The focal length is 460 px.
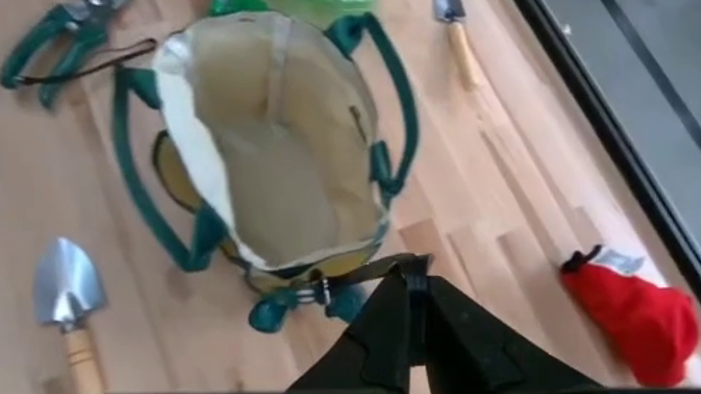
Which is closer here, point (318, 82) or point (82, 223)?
point (318, 82)

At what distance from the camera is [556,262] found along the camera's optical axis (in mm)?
453

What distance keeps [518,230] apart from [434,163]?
11.1 centimetres

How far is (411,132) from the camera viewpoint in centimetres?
33.4

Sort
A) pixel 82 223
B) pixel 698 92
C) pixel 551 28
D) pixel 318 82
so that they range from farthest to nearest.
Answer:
pixel 698 92
pixel 551 28
pixel 82 223
pixel 318 82

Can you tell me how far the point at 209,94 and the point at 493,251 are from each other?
30.1 cm

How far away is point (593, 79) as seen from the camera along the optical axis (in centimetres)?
52.6

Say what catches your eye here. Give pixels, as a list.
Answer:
- thin dark strap [358, 280]

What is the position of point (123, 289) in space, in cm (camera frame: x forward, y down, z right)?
(38.2, 7.7, -18.8)

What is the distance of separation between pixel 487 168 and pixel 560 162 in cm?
9.1

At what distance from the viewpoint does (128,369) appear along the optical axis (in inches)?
14.20

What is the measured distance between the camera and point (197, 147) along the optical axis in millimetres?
297

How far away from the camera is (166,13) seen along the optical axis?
0.49 m

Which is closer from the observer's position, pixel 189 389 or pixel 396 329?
pixel 396 329

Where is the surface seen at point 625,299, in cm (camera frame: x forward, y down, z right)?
(38.3, 9.0, 24.4)

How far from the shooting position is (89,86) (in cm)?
44.3

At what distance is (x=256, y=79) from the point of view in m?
0.38

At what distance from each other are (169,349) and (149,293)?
5.0cm
